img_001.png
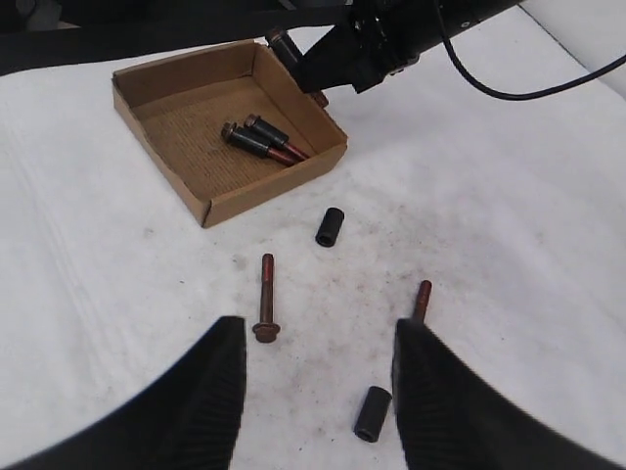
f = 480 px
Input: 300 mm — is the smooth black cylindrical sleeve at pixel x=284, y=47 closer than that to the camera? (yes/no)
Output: No
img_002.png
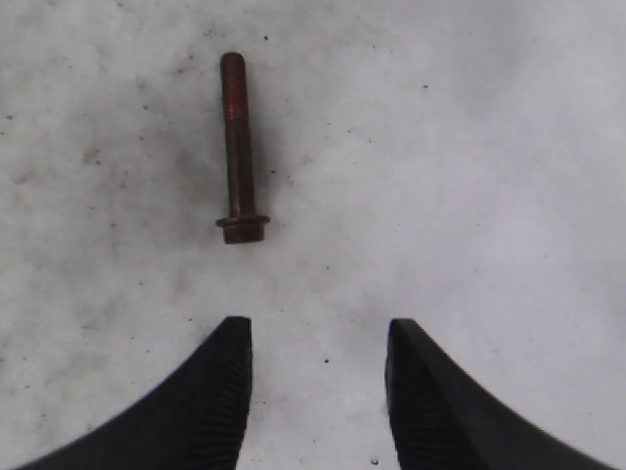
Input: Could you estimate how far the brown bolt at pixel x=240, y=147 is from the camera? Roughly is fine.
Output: Approximately 182 mm
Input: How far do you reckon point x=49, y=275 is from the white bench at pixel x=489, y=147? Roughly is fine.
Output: Approximately 182 mm
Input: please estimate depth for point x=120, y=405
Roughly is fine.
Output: Approximately 180 mm
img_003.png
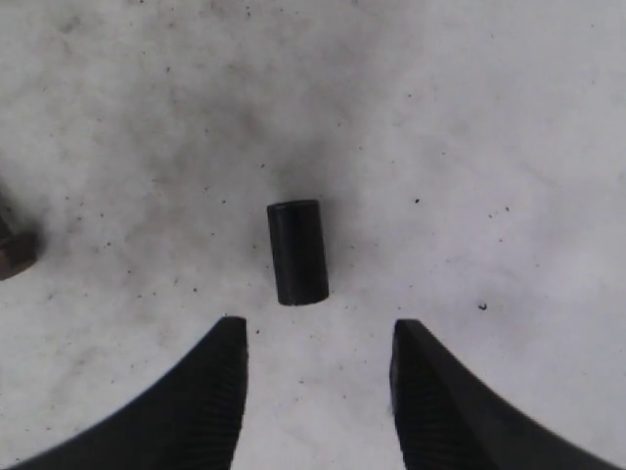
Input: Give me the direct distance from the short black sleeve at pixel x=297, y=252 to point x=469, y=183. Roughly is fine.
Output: Approximately 65 mm
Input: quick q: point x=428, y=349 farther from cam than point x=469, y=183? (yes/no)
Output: No
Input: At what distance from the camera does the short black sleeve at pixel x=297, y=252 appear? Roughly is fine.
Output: Approximately 155 mm
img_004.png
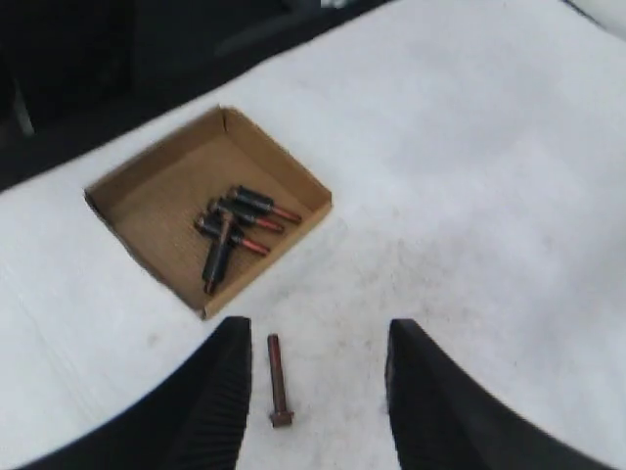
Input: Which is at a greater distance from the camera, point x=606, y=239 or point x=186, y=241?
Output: Point x=606, y=239
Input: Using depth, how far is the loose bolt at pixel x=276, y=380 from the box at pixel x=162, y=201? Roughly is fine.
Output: Approximately 193 mm
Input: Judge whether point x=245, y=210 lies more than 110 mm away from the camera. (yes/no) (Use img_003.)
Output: Yes
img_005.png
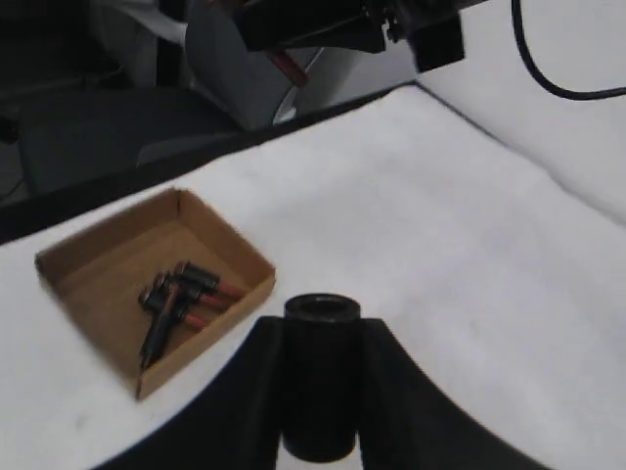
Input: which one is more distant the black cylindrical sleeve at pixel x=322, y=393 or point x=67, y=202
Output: Point x=67, y=202
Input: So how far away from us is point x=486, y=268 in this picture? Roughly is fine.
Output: Approximately 606 mm
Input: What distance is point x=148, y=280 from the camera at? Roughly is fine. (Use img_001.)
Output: Approximately 361 mm
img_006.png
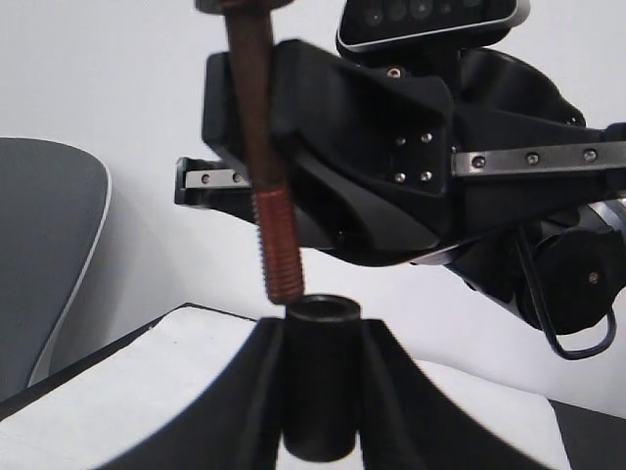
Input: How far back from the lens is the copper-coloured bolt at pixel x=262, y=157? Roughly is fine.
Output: Approximately 108 mm
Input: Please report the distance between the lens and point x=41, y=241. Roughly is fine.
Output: Approximately 790 mm
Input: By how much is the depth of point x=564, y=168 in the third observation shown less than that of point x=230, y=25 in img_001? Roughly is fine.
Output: 392 mm
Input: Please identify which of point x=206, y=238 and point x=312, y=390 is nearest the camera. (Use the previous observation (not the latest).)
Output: Point x=312, y=390
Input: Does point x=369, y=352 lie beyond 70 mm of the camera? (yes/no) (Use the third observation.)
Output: Yes
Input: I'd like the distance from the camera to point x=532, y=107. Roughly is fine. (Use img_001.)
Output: Approximately 652 mm
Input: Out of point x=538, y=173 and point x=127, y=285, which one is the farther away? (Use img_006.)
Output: Point x=127, y=285
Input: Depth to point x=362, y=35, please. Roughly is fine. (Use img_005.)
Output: Approximately 249 mm
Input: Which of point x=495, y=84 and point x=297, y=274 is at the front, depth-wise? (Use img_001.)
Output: Point x=297, y=274
